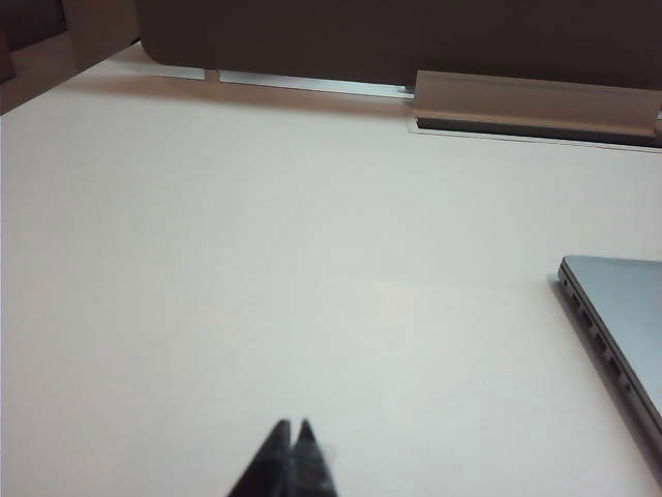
What is the lateral distance, with direction, from the gripper tips to the laptop seen at (x=614, y=294) in cm? 20.2 cm right
What is the depth value of the laptop seen at (x=614, y=294) in cm? 33.4 cm
